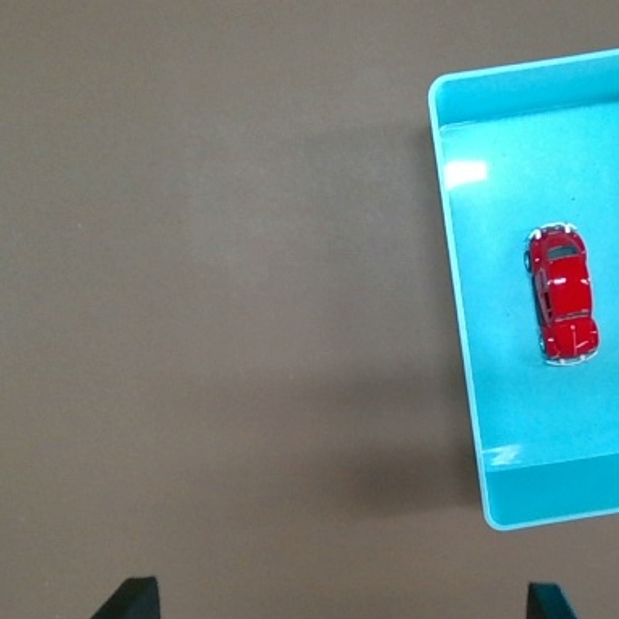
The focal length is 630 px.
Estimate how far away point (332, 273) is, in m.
0.53
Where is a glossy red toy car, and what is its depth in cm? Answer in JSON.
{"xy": [556, 254], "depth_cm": 49.2}
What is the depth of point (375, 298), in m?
0.53
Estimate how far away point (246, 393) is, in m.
0.54
